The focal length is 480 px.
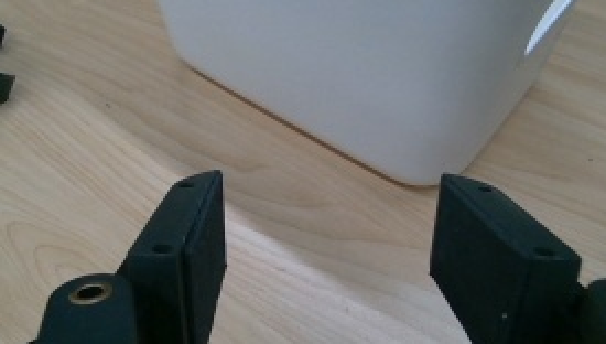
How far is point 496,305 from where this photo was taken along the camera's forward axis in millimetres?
80

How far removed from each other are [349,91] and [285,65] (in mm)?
45

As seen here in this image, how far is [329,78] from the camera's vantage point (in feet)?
0.868

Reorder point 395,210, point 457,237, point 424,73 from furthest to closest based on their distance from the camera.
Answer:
point 395,210 → point 424,73 → point 457,237

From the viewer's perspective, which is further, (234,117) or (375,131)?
(234,117)

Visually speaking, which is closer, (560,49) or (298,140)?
(298,140)

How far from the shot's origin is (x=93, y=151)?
1.084 feet

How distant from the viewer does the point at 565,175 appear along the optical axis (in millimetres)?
299

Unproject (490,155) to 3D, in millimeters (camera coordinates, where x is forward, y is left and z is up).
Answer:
(311, -120, 10)

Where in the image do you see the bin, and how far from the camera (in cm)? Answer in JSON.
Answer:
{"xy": [353, 51], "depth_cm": 23.9}

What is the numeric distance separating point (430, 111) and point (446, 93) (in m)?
0.014

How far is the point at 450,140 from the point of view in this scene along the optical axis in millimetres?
252

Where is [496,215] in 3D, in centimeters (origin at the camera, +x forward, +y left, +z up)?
(8.6, -3.4, -0.8)

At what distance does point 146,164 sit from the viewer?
0.320 m

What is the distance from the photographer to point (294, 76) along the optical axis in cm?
28.3

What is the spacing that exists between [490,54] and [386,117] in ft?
0.211

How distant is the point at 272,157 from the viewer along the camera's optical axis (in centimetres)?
31.9

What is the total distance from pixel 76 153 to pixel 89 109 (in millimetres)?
44
